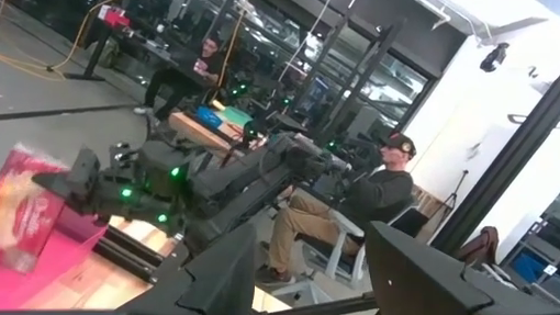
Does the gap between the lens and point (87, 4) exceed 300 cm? Yes
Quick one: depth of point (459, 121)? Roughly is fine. Roughly 418 cm
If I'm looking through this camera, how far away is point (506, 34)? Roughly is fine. Roughly 401 cm
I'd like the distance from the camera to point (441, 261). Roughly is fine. Roughly 8 cm
